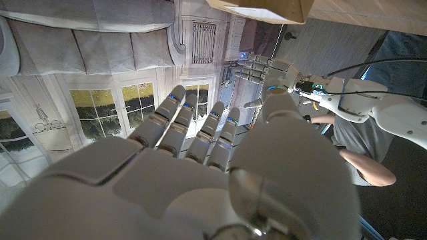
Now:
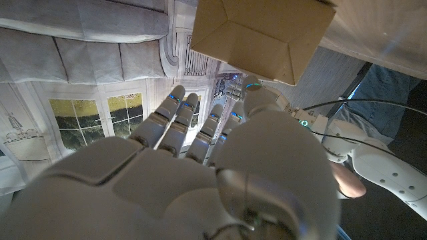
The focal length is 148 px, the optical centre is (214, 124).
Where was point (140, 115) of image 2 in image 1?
[151, 104]
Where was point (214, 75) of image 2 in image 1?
[221, 63]
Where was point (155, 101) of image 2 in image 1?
[165, 91]
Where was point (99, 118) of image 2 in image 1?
[114, 107]
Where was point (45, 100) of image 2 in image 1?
[66, 91]
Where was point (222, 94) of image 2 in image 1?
[229, 82]
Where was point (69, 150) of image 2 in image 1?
[89, 139]
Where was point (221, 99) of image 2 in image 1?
[229, 87]
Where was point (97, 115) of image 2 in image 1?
[112, 105]
